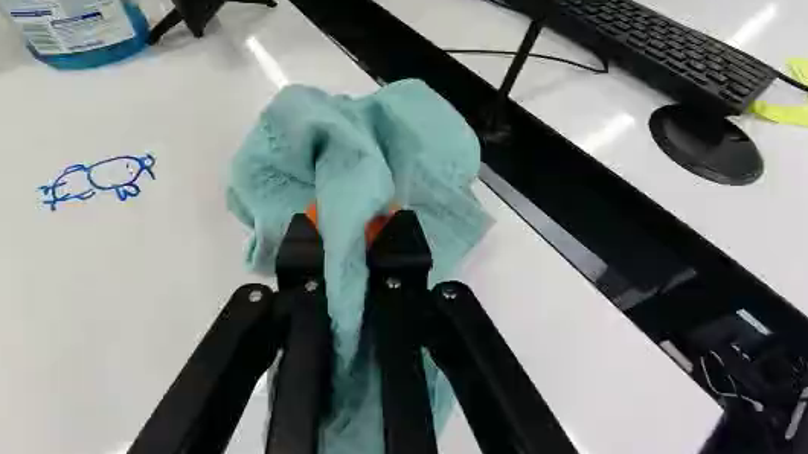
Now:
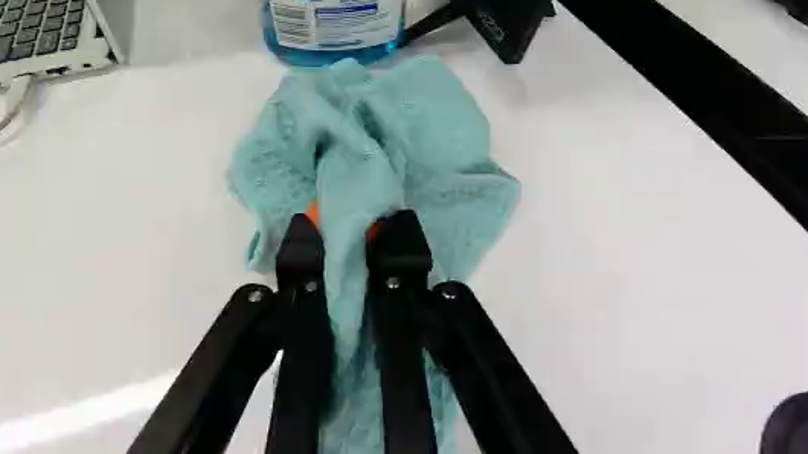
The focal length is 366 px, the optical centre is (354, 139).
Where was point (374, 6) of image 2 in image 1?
[97, 14]
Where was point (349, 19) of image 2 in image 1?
[80, 25]
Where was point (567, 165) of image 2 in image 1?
[252, 97]
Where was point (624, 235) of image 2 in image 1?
hidden
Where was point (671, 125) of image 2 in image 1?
[333, 61]
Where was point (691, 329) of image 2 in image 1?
hidden
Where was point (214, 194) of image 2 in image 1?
out of view
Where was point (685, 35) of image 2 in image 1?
[366, 4]
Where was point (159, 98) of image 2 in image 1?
out of view
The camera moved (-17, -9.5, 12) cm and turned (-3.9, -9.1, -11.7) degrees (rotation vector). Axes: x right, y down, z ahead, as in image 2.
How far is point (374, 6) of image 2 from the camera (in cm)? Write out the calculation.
Match in image 1: (97, 14)
Lens distortion: small
Corrected for the turn = (97, 14) rotated by (3.9, 9.1, 11.7) degrees = (200, -44)
Parallax in x = 200 - 374 = -174 px
Pixels from centre = 200 - 354 = -154 px
Depth = (focal length * move right - pixels from centre * move ahead) / parallax = (366 * (-17) - (-154) * 12) / (-174) = (-6222 - (-1848)) / (-174) = -4374 / (-174) = 25.1 cm
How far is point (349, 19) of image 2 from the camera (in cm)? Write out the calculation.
Match in image 1: (80, 25)
Lens distortion: small
Corrected for the turn = (80, 25) rotated by (3.9, 9.1, 11.7) degrees = (184, -35)
Parallax in x = 184 - 349 = -165 px
Pixels from centre = 184 - 354 = -170 px
Depth = (focal length * move right - pixels from centre * move ahead) / parallax = (366 * (-17) - (-170) * 12) / (-165) = (-6222 - (-2040)) / (-165) = -4182 / (-165) = 25.3 cm
